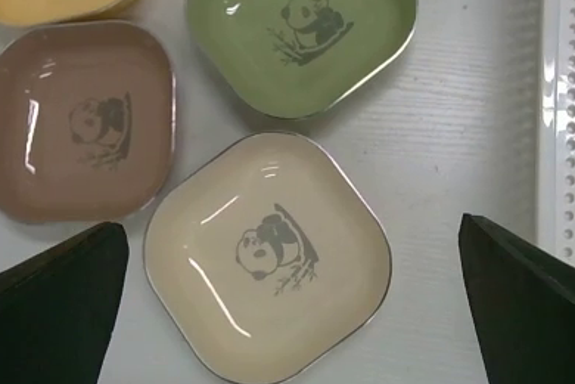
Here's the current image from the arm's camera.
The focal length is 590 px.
Estimate the camera's range to the brown plate at <78, 108>.
(A) 0.110 m
(B) 0.055 m
(C) 0.219 m
(D) 0.438 m
D
Let's figure out how wide the beige plate at <269, 254> is.
(A) 0.053 m
(B) 0.258 m
(C) 0.152 m
(D) 0.090 m
C
What is the distance between the brown plate at <78, 108> and the green plate at <301, 8>, measured point to point?
(A) 0.265 m
(B) 0.126 m
(C) 0.183 m
C
